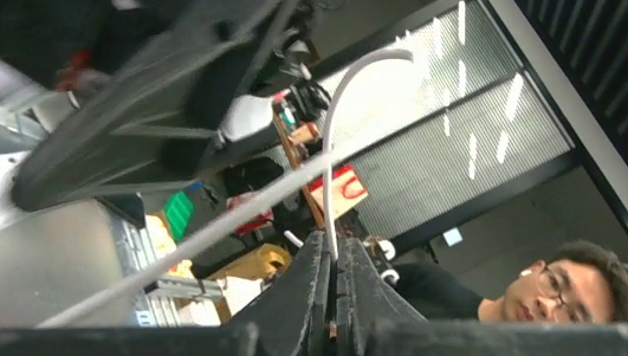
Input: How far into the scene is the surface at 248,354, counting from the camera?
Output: roughly 3.7 centimetres
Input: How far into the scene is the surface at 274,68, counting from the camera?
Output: roughly 32.2 centimetres
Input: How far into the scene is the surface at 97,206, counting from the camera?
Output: roughly 87.8 centimetres
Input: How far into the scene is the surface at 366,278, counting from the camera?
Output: roughly 10.3 centimetres
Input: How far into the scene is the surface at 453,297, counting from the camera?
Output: roughly 114.5 centimetres
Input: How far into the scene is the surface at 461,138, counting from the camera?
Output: roughly 383.8 centimetres
